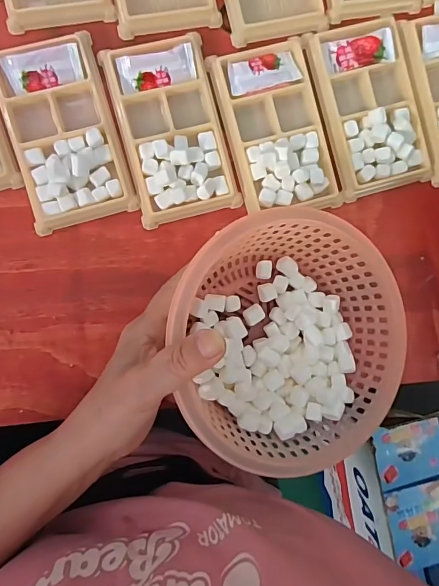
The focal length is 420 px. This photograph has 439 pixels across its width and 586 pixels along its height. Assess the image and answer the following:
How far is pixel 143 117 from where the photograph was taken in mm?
329

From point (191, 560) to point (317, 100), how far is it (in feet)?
1.13

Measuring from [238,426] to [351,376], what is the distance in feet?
0.32

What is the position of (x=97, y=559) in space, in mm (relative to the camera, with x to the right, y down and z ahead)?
(-73, 160, 253)

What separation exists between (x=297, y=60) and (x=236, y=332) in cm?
22.3

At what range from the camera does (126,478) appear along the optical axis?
1.185 ft

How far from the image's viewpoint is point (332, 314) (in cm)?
33.5

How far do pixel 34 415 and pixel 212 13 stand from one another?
1.123 feet

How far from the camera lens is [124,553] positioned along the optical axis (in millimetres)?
258

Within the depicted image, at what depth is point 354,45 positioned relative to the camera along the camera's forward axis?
1.105ft

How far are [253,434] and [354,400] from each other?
0.08 metres

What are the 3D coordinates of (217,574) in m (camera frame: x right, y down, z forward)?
(-0.001, 0.164, 0.246)

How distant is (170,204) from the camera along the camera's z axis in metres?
0.32

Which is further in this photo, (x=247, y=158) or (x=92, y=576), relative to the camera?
(x=247, y=158)

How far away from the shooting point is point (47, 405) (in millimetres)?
327

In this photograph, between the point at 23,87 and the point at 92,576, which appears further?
the point at 23,87

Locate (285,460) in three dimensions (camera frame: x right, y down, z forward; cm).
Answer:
(4.3, 11.0, 27.8)

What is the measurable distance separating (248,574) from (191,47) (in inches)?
14.16

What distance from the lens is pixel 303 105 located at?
343 mm

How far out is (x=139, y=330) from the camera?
0.27 meters
